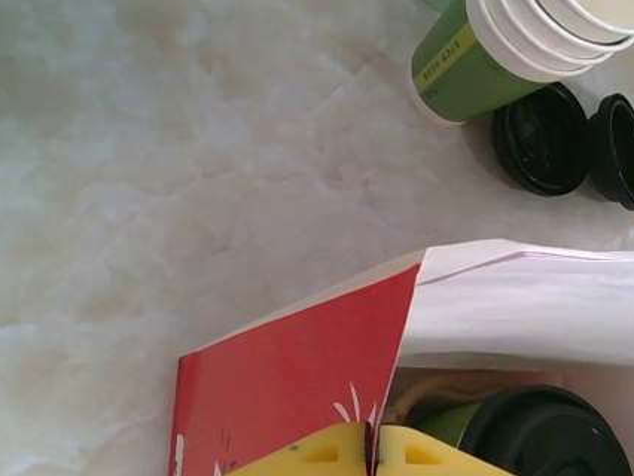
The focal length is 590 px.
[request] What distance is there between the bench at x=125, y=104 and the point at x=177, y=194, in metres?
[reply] 0.058 metres
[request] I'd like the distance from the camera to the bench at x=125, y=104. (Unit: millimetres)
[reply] 339 millimetres
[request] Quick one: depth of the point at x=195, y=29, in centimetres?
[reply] 36.2 centimetres
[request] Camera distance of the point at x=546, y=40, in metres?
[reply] 0.283 metres
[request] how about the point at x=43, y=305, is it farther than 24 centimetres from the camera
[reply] yes
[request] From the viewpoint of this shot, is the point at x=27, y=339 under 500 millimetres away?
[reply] yes
